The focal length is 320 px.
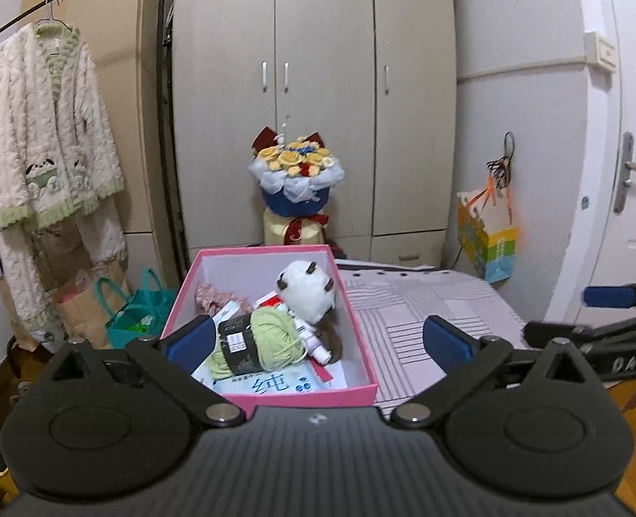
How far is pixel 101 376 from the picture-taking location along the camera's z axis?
0.223 feet

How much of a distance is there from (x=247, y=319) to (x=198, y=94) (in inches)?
34.43

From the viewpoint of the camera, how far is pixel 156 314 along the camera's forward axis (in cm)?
98.6

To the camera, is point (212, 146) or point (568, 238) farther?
point (212, 146)

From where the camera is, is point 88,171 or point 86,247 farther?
point 86,247

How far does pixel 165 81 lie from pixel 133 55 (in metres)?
0.178

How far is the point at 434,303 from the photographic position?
1.818 ft

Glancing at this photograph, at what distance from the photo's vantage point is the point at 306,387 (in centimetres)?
35.1

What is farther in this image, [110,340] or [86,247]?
[86,247]

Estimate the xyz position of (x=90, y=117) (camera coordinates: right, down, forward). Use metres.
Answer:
(-0.778, -0.472, 0.827)

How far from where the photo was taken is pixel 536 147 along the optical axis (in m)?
0.723

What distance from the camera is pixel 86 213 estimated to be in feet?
2.942

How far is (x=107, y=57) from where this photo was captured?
2.797ft

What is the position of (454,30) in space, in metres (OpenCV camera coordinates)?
(0.541, -0.881, 0.951)

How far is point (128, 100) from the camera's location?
95.3 cm

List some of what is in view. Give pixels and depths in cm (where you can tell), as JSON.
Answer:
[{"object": "grey wardrobe", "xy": [312, 83], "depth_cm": 97.7}, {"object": "knitted cardigan", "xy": [47, 148], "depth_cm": 65.6}, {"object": "floral cloth", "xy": [212, 296], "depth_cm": 46.3}, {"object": "green yarn ball", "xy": [265, 339], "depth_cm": 36.4}, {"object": "white door", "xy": [625, 170]}, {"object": "white plush toy", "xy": [308, 289], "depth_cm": 41.9}]

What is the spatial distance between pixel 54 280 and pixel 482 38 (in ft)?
6.741

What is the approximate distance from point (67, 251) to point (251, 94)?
102.9 cm
